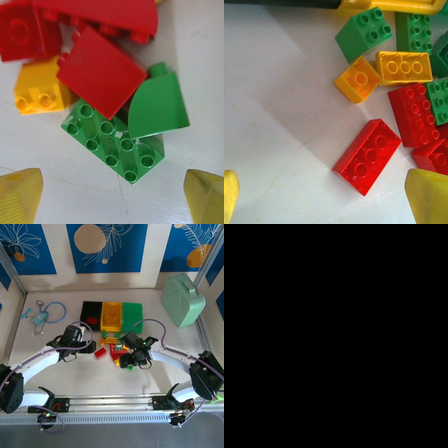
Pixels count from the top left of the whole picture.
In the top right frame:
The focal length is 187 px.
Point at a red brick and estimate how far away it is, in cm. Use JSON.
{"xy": [366, 155], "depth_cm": 16.7}
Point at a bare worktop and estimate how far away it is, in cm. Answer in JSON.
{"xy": [238, 91], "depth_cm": 16.0}
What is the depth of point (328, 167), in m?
0.175
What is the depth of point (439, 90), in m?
0.198
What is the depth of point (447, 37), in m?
0.218
